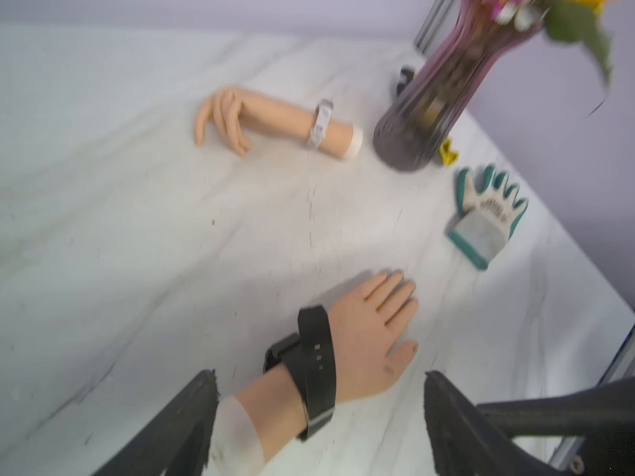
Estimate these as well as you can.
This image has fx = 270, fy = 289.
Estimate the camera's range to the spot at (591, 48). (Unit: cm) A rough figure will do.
22 centimeters
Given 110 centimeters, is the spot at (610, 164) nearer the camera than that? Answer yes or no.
yes
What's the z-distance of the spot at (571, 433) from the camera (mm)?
91 millimeters
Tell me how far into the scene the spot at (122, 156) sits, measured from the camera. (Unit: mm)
301 millimeters
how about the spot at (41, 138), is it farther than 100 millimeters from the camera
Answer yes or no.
yes
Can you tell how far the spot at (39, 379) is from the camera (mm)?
205 millimeters
